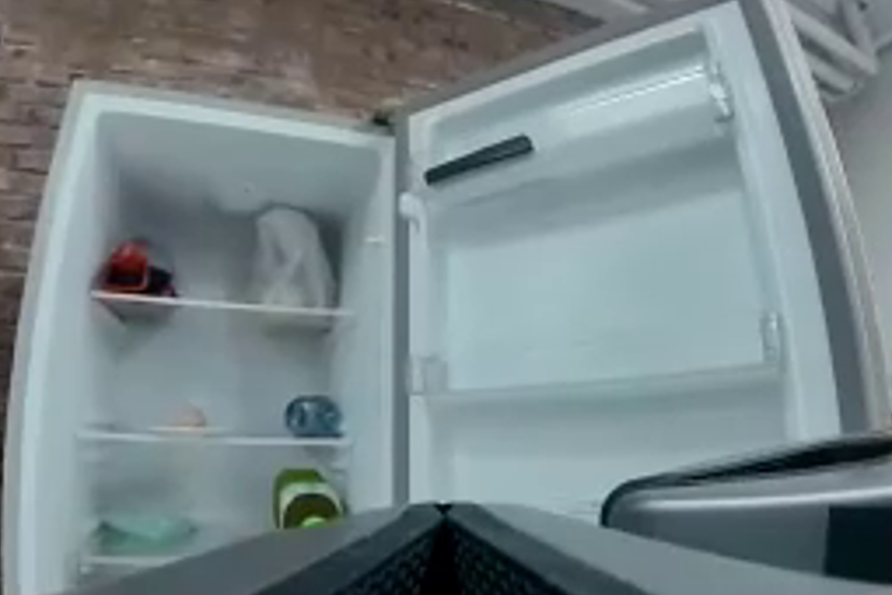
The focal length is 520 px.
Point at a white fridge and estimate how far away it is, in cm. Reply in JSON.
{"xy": [599, 271], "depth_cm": 50.2}
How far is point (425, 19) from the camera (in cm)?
167.5
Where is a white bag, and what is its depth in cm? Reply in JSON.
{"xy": [288, 246], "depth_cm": 92.0}
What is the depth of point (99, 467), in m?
0.74
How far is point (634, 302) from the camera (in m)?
0.47
